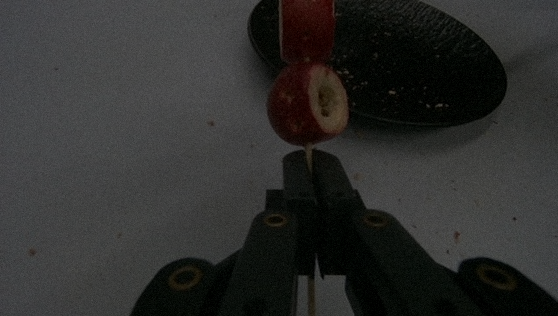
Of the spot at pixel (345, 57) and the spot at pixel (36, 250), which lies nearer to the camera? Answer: The spot at pixel (36, 250).
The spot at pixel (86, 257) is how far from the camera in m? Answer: Roughly 0.126 metres.
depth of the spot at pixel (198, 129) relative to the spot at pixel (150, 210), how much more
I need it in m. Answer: Roughly 0.037 metres.
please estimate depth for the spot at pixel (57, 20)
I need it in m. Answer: Roughly 0.239 metres.
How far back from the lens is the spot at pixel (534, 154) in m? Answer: Roughly 0.200 metres.
